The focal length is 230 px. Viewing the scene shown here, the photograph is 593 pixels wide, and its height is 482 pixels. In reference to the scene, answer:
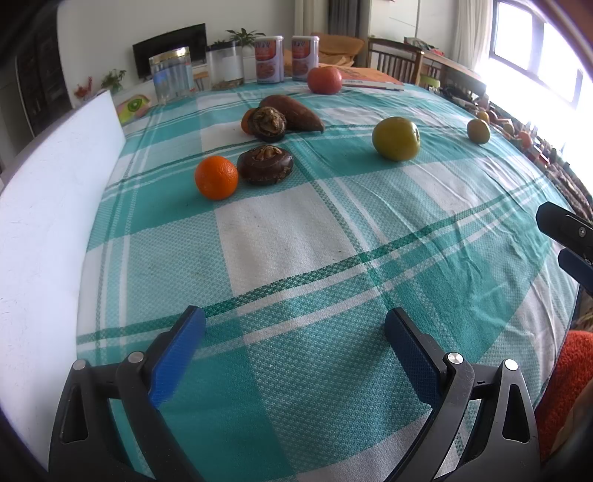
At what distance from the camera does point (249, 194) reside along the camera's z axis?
174 millimetres

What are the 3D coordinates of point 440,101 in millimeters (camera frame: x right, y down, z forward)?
(423, -417, 461)

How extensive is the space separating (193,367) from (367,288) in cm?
10.4

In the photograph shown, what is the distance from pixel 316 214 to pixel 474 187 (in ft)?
0.67

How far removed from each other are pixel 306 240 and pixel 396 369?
0.305ft

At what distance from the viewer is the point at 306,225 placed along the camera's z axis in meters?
0.15

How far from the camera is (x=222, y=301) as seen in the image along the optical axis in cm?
11.9

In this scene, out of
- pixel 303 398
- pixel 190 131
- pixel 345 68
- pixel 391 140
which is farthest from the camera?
pixel 345 68

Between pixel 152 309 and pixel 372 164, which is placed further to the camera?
pixel 372 164

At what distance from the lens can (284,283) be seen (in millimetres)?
125

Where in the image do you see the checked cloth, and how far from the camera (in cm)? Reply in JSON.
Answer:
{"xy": [296, 237], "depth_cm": 14.7}

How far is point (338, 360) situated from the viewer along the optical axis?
9.9 centimetres

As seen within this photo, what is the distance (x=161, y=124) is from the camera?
298mm

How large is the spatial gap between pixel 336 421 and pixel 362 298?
0.219 ft

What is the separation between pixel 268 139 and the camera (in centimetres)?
22.1

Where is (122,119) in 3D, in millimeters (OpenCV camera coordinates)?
(-350, -258, 316)

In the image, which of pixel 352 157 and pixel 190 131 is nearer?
pixel 352 157

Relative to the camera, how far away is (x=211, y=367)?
0.316 ft
